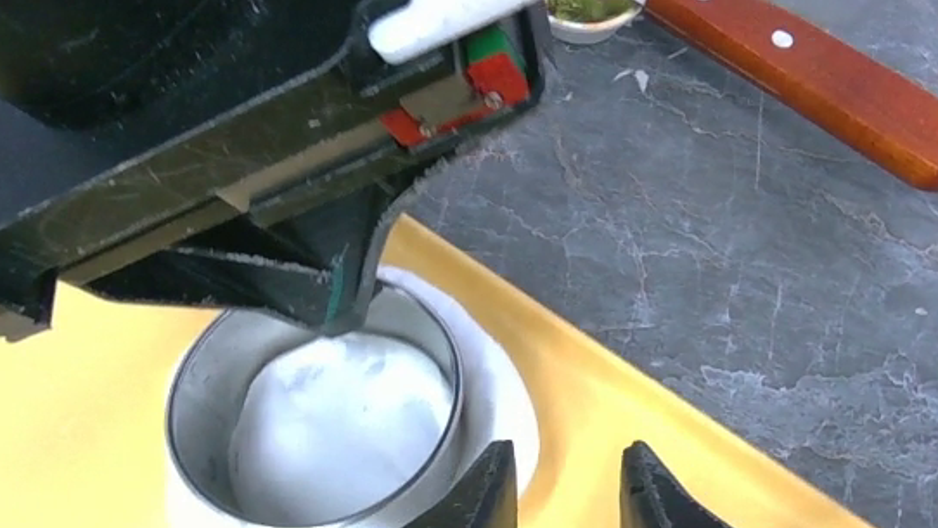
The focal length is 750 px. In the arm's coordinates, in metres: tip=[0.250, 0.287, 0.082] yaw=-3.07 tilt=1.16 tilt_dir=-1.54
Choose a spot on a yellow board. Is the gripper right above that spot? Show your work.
Yellow board: pixel (6, 473)
Where the gripper would land: (551, 497)
Error right in the image ≈ -0.155 m
Error up in the image ≈ 0.006 m
Image right, in the arm's axes = (cos(yaw), sin(yaw)) = (cos(-3.07), sin(-3.07)) = (-0.997, -0.072)
Image up, in the arm's axes = (-sin(yaw), cos(yaw)) = (0.072, -0.997)
Move = error right × image right + error up × image up = -0.155 × (-0.997, -0.072) + 0.006 × (0.072, -0.997) = (0.155, 0.005) m
Target = tip + move = (0.250, 0.287) + (0.155, 0.005) = (0.405, 0.292) m
Length of the move = √(0.155² + 0.005²) = 0.155 m
Lined up (within 0.02 m)? 0.155 ≥ 0.02, so no
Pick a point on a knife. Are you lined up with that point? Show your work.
Knife: pixel (912, 135)
Where the gripper would land: (551, 497)
Error right in the image ≈ 0.107 m
Error up in the image ≈ 0.105 m
Image right, in the arm's axes = (cos(yaw), sin(yaw)) = (cos(-3.07), sin(-3.07)) = (-0.997, -0.072)
Image up, in the arm's axes = (-sin(yaw), cos(yaw)) = (0.072, -0.997)
Move = error right × image right + error up × image up = 0.107 × (-0.997, -0.072) + 0.105 × (0.072, -0.997) = (-0.099, -0.112) m
Target = tip + move = (0.250, 0.287) + (-0.099, -0.112) = (0.151, 0.175) m
Length of the move = √((-0.099)² + (-0.112)²) = 0.149 m
Lined up (within 0.02 m)? 0.149 ≥ 0.02, so no
